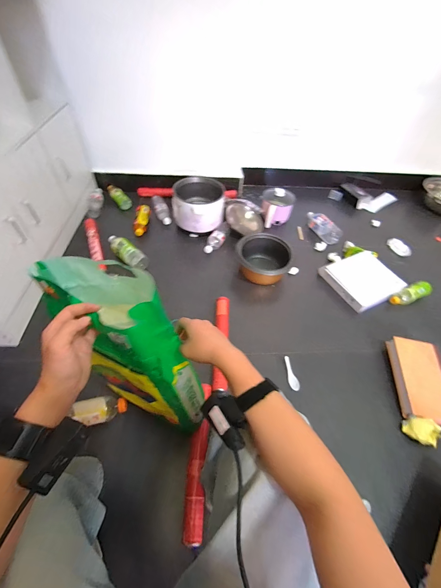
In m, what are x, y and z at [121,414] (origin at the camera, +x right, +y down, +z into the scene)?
(-0.300, 0.363, 0.790)

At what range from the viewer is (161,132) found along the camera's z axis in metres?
1.58

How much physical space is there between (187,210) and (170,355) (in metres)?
0.93

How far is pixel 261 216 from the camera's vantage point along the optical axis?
1457mm

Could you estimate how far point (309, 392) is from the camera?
37.49 inches

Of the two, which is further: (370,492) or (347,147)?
(347,147)

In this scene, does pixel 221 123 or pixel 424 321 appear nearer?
pixel 424 321

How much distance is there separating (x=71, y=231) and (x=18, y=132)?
45.3 centimetres

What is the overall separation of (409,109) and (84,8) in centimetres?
174.1

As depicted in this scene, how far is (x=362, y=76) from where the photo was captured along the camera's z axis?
4.916ft

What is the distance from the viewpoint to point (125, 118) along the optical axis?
1430 mm

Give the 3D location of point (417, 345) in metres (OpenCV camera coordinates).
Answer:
(0.711, 0.186, 0.943)

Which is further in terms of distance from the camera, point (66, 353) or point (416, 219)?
point (416, 219)

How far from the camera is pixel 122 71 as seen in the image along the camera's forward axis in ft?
4.26

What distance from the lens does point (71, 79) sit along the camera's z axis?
1.16 m

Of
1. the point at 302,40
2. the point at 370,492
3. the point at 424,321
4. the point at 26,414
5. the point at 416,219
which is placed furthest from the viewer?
the point at 416,219

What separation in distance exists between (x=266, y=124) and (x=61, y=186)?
50.30 inches

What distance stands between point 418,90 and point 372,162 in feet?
1.30

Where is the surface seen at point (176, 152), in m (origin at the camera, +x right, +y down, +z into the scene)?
(-0.286, -0.913, 1.681)

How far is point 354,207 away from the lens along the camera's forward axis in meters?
1.65

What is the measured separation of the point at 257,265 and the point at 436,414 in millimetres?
809

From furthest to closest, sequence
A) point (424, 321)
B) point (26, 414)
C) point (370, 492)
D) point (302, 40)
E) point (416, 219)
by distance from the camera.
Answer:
point (416, 219) → point (302, 40) → point (424, 321) → point (370, 492) → point (26, 414)

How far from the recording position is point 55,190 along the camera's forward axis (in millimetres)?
1117
